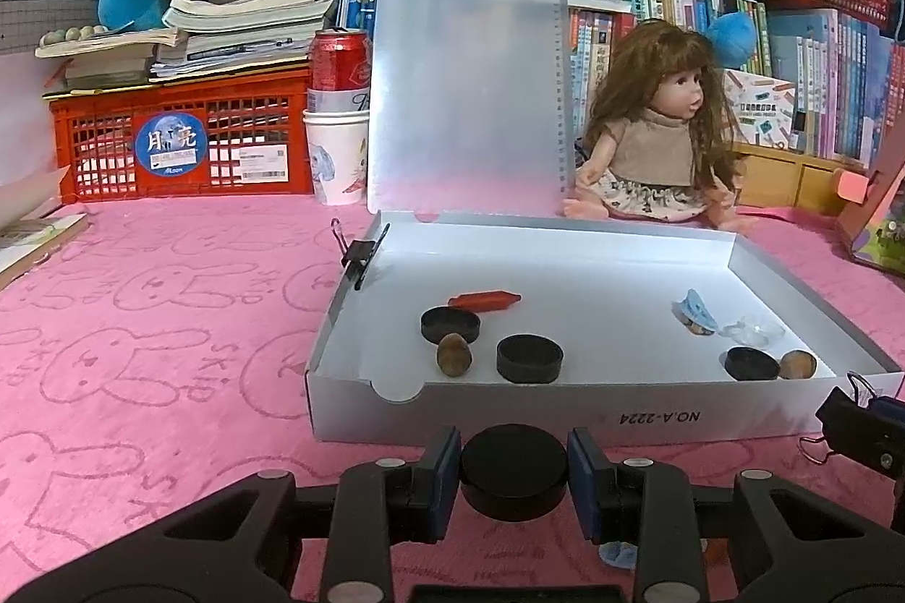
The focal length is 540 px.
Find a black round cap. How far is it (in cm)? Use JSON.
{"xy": [526, 360], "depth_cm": 27.1}
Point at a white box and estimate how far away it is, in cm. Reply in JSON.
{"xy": [598, 288], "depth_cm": 37.8}
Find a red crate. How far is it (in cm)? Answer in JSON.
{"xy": [244, 112], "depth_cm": 52.7}
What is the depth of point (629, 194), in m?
0.59
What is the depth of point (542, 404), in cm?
21.3
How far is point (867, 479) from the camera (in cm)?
21.6
